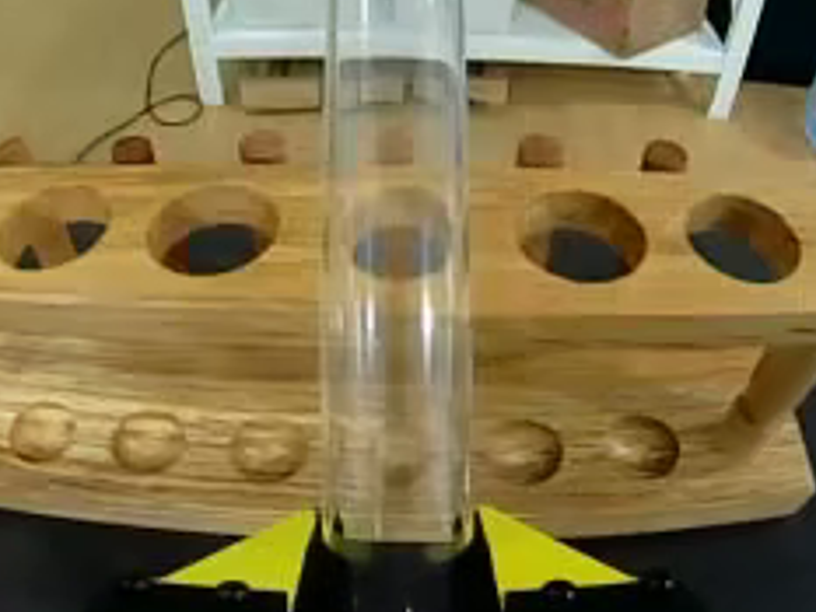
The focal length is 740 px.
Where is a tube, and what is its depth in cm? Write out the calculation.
Pixel: (393, 106)
Edges: (323, 473), (467, 473)
Apparent span = 467 − 323 = 144 px
Physical span ≈ 1.9 cm
Distance = focal length × physical span ÷ apparent span = 740 × 1.9 ÷ 144 = 9.8 cm
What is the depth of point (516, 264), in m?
0.115
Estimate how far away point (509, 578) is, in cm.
8.3
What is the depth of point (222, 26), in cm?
146.5
